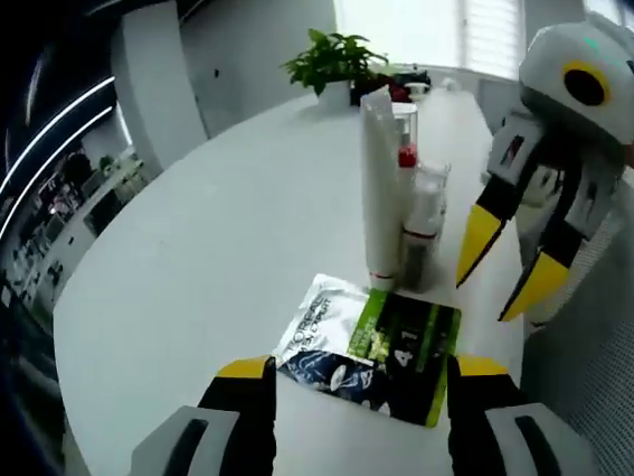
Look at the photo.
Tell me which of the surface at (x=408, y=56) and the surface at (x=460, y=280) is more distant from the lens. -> the surface at (x=408, y=56)
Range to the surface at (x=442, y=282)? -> 224 mm
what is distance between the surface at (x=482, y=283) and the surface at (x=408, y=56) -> 2145 mm
